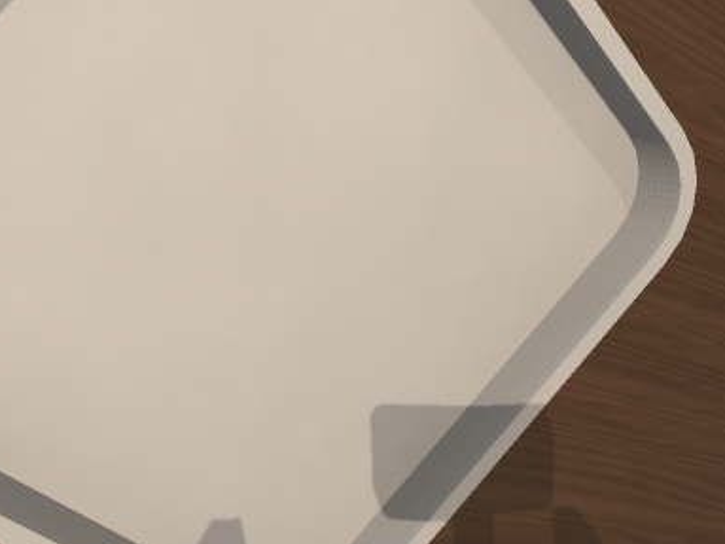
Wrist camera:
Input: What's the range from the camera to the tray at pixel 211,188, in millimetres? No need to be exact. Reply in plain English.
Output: The distance between the camera and the tray at pixel 211,188 comes out to 241 millimeters.
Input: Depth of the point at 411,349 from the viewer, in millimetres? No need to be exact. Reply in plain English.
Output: The distance between the lens and the point at 411,349 is 290 millimeters.
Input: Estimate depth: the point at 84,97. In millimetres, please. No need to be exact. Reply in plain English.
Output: The distance between the camera and the point at 84,97 comes out to 218 millimeters.
